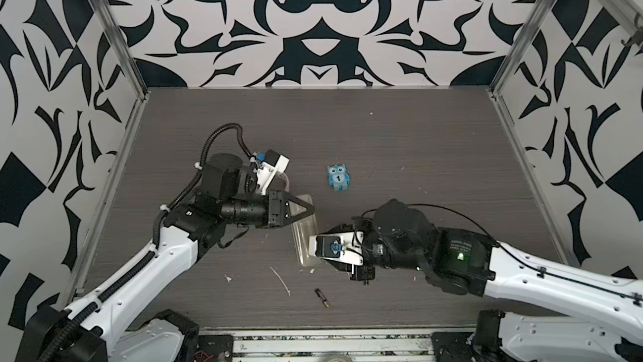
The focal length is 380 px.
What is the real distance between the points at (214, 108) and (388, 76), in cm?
58.3
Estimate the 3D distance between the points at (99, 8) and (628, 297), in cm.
120.5
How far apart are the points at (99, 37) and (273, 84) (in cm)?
52.4
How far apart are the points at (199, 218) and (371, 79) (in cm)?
82.8
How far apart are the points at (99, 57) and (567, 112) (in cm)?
124.2
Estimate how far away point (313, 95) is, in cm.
123.4
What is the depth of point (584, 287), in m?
0.46
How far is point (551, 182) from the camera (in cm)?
102.7
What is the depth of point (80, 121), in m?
0.96
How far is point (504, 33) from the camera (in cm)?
112.1
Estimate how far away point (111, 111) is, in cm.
111.4
